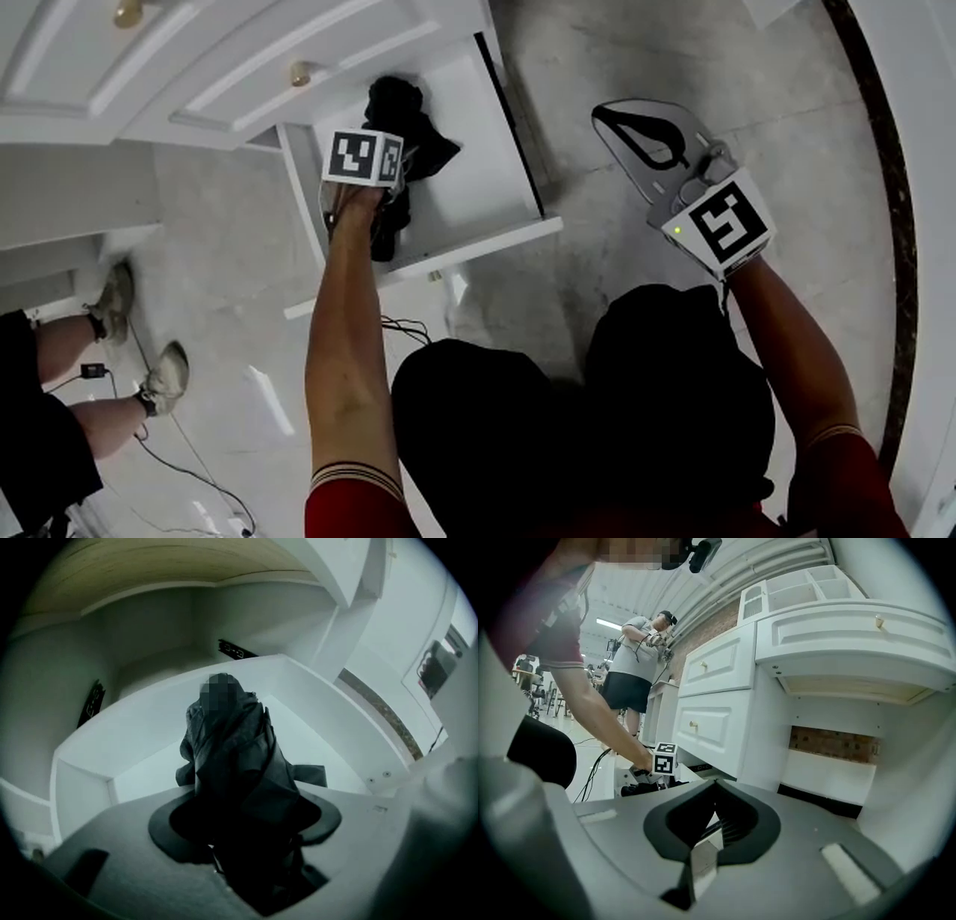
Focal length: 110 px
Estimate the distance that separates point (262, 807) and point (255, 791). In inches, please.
It comes to 0.5 inches.
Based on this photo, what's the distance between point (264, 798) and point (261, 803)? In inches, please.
About 0.2 inches, straight-line.
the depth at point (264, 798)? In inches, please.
That's 2.7 inches.
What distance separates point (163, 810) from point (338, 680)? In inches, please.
Straight line: 47.0 inches.
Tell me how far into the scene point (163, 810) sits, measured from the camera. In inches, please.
Estimated at 2.2 inches.
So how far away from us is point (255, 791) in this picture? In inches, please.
Close to 2.7 inches.
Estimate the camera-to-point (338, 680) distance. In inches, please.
Looks like 29.3 inches.
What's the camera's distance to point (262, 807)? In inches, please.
2.7 inches.
